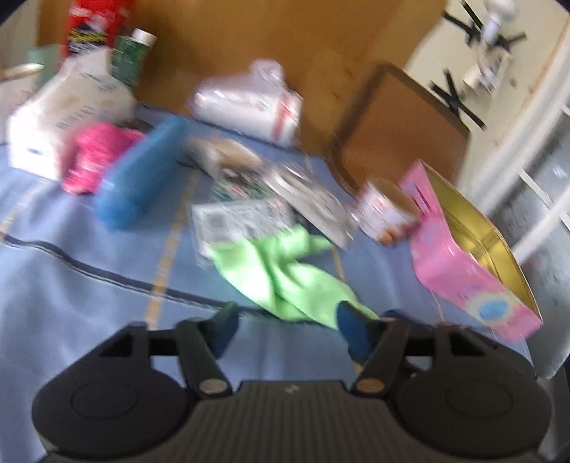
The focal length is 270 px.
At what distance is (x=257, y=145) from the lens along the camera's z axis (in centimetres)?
37.4

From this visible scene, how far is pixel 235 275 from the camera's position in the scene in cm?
18.2

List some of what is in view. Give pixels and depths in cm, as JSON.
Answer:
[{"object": "flat white printed packet", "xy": [242, 221], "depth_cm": 20.2}, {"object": "blue tablecloth", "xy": [89, 303], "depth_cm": 12.7}, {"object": "blue case", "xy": [139, 182], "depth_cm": 16.3}]

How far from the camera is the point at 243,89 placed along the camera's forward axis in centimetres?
34.3

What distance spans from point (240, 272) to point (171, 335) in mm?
98

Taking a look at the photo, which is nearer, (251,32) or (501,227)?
(251,32)

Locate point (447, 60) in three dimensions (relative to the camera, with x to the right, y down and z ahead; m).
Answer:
(0.332, -0.390, 0.388)

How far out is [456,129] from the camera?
0.489m

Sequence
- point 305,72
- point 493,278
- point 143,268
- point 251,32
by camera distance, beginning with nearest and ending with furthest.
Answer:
point 143,268 < point 493,278 < point 251,32 < point 305,72

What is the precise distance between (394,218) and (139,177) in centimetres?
26.8

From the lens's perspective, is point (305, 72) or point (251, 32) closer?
point (251, 32)

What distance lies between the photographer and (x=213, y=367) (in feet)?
0.219

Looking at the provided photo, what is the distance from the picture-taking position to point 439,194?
20.13 inches

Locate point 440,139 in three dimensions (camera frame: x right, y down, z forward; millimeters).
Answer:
(333, -235, 493)

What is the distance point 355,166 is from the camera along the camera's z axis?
1.604 feet

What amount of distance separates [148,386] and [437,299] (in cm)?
33.0

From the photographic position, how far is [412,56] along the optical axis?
0.386 metres

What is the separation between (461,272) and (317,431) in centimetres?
30.7
